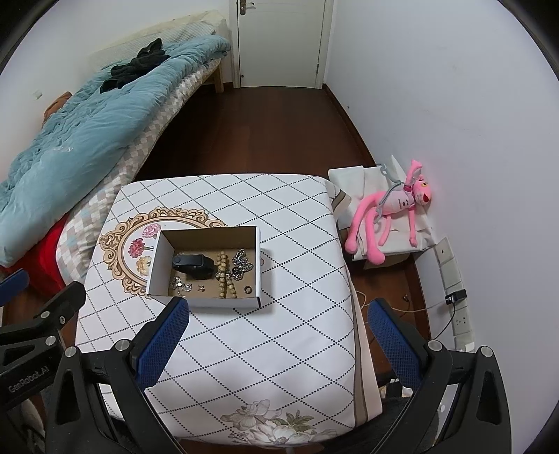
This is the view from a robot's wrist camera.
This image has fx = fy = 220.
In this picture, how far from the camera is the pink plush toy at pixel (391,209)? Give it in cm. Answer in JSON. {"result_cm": 74.6}
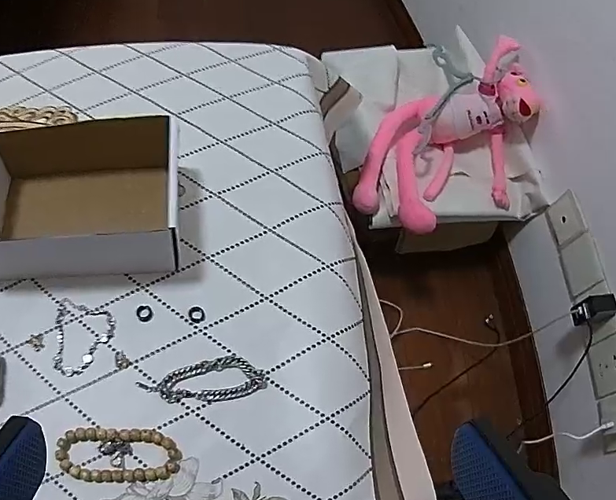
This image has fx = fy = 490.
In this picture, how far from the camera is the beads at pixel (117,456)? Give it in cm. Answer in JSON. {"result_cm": 32.8}
